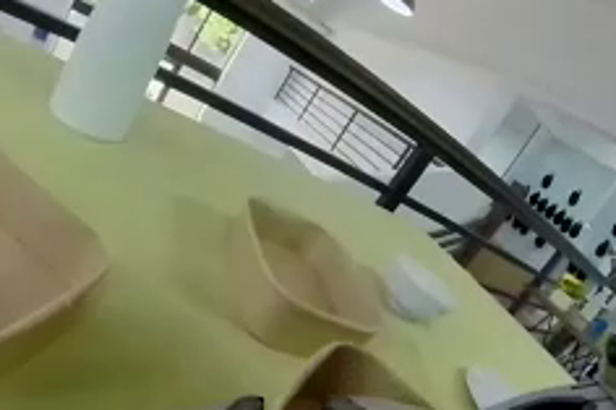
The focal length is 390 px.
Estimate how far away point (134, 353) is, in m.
0.198
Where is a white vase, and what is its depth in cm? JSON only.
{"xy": [129, 27], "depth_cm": 35.0}
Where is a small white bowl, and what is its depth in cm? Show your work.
Position in the image: (413, 291)
Endpoints: (388, 267), (436, 315)
Apparent span = sqrt((436 - 388)^2 + (315 - 267)^2) = 68 px
Physical span ≈ 8.1 cm
Depth = focal length * physical span / apparent span = 390 * 8.1 / 68 = 46.5 cm
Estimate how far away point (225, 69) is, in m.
5.881
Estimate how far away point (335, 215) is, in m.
0.656
